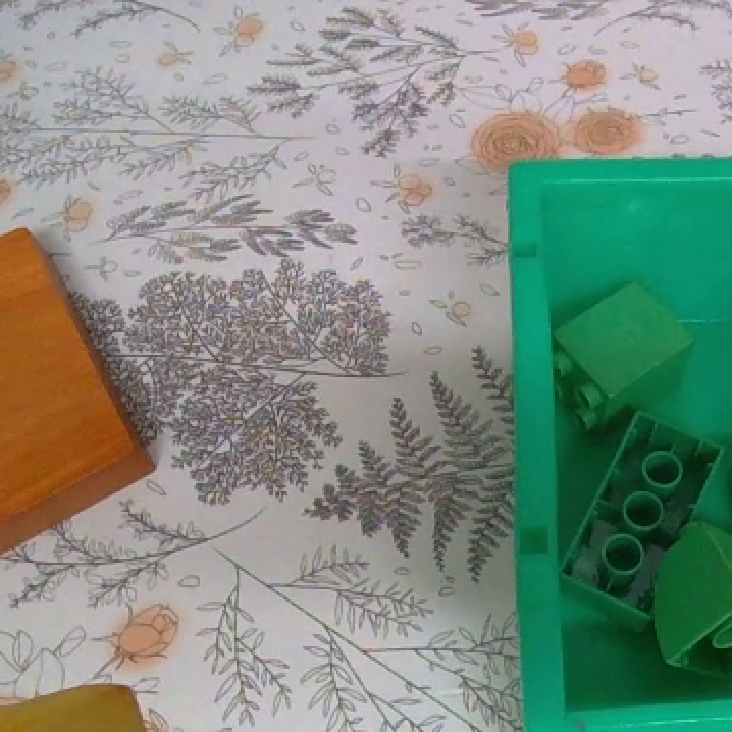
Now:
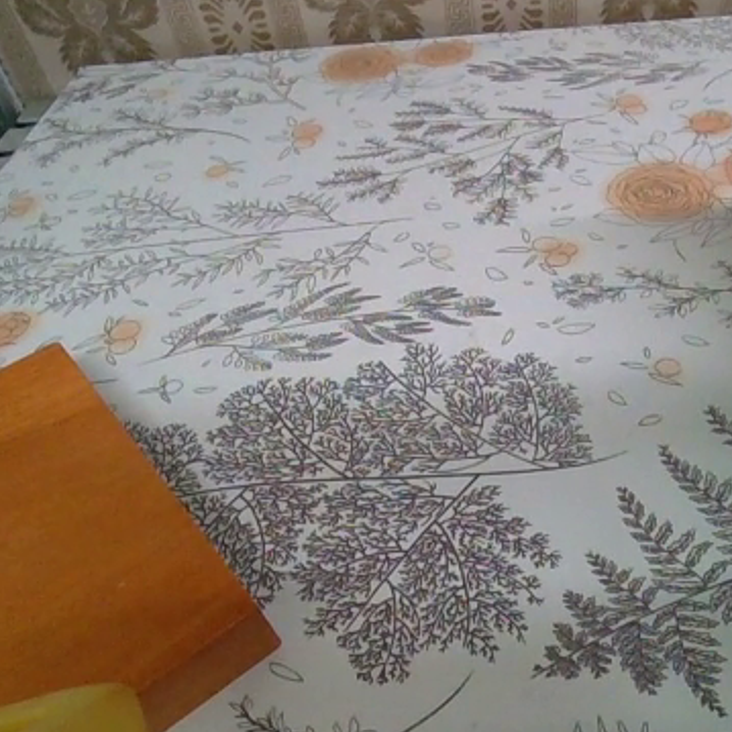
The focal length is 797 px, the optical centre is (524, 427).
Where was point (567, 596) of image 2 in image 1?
[338, 467]
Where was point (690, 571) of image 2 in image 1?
[420, 464]
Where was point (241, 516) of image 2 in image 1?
[144, 378]
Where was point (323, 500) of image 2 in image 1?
[199, 375]
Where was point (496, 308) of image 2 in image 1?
[355, 237]
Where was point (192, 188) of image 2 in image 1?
[146, 75]
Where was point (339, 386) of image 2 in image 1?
[227, 286]
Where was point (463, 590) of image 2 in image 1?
[275, 452]
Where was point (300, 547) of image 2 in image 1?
[179, 406]
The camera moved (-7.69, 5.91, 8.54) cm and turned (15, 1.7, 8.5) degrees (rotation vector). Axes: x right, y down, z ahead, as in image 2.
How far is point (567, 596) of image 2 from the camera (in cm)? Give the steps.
In image 1: (338, 467)
Lens distortion: small
With the camera's turn undone = (338, 467) rotated by (-15, -1.7, -8.5) degrees = (327, 716)
Shift in x = 327 − 567 = -240 px
Pixels from centre = 327 − 524 = -197 px
Depth = (focal length × move right − pixels from centre × move ahead) ÷ shift = (797 × (-7.69) − (-197) × 8.54) ÷ (-240) = (-6128.93 − (-1682.38)) ÷ (-240) = -4446.55 ÷ (-240) = 18.5 cm
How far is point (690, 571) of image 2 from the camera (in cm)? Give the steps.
In image 1: (420, 464)
Lens distortion: small
With the camera's turn undone = (420, 464) rotated by (-15, -1.7, -8.5) degrees = (413, 699)
Shift in x = 413 − 690 = -277 px
Pixels from centre = 413 − 524 = -111 px
Depth = (focal length × move right − pixels from centre × move ahead) ÷ shift = (797 × (-7.69) − (-111) × 8.54) ÷ (-277) = (-6128.93 − (-947.94)) ÷ (-277) = -5180.99 ÷ (-277) = 18.7 cm
